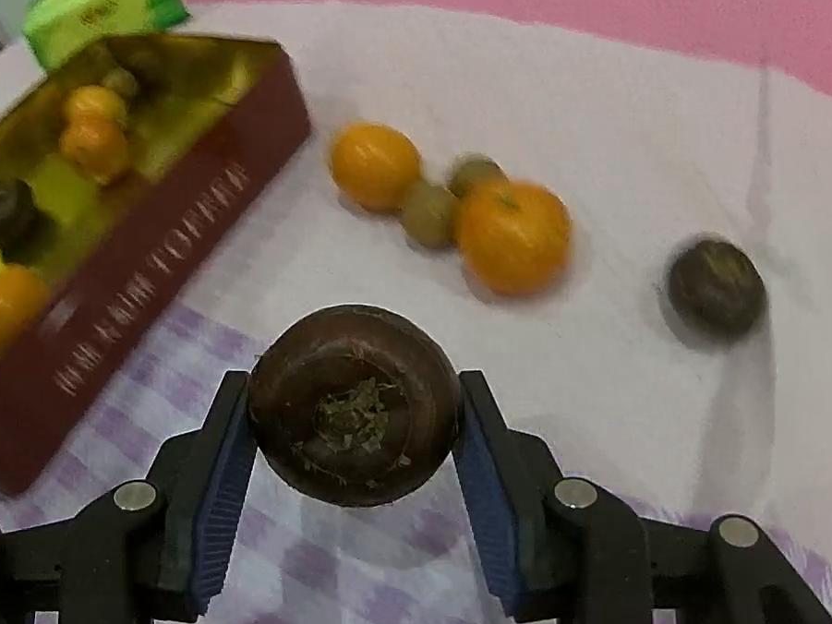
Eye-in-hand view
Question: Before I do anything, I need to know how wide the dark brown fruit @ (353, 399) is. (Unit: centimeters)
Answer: 3.9 cm.

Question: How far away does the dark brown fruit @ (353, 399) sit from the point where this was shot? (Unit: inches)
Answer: 4.0 in.

